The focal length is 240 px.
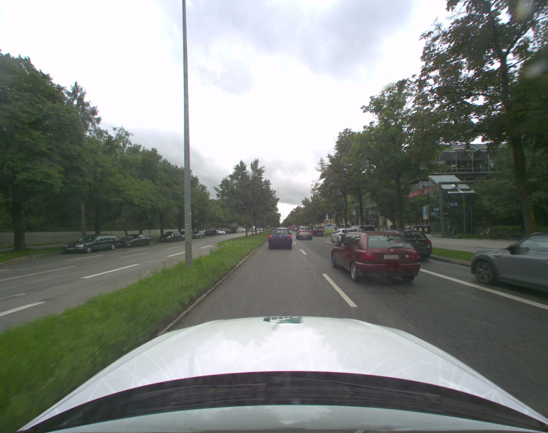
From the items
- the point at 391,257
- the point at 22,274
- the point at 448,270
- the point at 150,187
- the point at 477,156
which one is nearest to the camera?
the point at 391,257

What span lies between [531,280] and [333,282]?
13.7 ft

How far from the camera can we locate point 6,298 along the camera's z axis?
18.8ft

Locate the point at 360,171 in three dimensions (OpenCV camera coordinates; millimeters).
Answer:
(6367, -3245, 17456)

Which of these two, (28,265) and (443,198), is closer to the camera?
(28,265)

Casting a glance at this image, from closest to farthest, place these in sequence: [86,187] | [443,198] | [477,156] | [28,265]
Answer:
[477,156] < [28,265] < [86,187] < [443,198]

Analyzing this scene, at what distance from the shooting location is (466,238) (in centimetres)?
2147

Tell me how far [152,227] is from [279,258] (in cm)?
5667

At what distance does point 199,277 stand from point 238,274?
2.20 metres

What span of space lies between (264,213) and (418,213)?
34.7m

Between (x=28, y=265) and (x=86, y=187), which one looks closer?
(x=28, y=265)

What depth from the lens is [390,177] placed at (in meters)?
16.4

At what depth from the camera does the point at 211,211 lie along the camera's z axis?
190ft

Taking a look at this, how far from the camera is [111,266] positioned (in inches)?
429

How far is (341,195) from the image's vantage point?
3011 centimetres

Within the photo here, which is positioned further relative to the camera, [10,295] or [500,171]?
[500,171]

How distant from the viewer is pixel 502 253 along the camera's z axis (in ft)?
18.9

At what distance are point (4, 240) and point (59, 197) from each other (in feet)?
35.2

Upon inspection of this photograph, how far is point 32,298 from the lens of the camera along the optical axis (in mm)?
5595

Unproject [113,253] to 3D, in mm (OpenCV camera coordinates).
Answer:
(-12232, 2793, 18565)

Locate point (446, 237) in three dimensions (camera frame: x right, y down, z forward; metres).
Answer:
(17.54, 2.09, 23.79)

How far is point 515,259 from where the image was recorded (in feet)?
17.4

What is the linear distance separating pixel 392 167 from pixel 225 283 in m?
13.9
